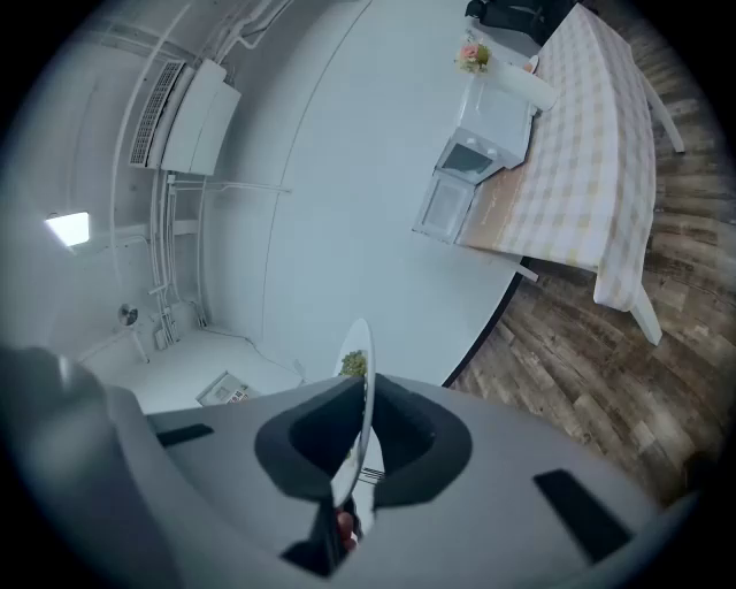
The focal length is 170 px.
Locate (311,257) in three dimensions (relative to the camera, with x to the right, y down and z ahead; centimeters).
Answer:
(-45.3, -27.4, 136.8)

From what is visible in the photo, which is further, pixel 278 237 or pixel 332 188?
pixel 278 237

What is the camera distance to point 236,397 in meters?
1.295

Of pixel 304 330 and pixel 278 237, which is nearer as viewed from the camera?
pixel 278 237

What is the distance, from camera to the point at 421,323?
54.73 inches

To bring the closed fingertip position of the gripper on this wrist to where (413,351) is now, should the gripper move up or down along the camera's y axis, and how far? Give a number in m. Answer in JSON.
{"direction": "down", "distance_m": 0.493}

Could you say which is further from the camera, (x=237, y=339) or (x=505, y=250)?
(x=237, y=339)

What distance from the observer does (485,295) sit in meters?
1.225

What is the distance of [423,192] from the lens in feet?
3.547

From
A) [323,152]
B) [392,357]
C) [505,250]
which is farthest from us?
[392,357]

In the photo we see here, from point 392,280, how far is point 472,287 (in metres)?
0.624

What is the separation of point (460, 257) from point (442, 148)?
0.789 metres

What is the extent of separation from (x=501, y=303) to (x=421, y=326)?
27.72 inches

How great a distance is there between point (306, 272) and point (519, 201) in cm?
141.3

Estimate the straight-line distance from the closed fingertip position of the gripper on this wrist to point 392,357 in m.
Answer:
1.562

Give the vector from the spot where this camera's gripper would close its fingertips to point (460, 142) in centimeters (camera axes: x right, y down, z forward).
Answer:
(33.7, -57.6, 35.0)

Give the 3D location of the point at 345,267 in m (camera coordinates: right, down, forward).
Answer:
(-0.165, -0.182, 1.346)

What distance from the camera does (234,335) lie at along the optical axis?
181.2 centimetres

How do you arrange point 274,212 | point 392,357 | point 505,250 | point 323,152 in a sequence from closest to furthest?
1. point 505,250
2. point 323,152
3. point 274,212
4. point 392,357

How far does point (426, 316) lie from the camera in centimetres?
136.3

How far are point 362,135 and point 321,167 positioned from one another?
1.273ft

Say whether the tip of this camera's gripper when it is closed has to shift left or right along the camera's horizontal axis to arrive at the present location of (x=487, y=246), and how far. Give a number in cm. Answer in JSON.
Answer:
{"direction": "right", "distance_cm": 43.0}

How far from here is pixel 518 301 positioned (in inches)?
43.48

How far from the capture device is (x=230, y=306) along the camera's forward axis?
1.721 m

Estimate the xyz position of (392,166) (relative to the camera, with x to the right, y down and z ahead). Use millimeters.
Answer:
(181, -869, 1056)

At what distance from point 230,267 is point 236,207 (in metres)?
0.619

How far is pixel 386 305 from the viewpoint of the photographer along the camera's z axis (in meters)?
1.386
